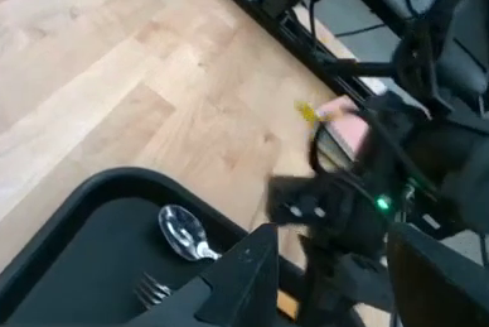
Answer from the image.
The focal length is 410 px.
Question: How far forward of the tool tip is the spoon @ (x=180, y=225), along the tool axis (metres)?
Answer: 0.249

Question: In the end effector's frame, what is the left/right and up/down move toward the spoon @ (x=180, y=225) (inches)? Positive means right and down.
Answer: (-4.8, 4.9)

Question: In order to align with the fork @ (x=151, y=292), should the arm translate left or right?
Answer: left

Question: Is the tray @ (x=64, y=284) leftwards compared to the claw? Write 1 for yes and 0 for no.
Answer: 1

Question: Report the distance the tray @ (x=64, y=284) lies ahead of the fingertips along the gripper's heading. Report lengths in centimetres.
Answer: 16.3

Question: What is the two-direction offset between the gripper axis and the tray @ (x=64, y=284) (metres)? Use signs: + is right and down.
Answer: (-0.188, 0.132)

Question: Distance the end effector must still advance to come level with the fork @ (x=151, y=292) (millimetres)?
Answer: 195

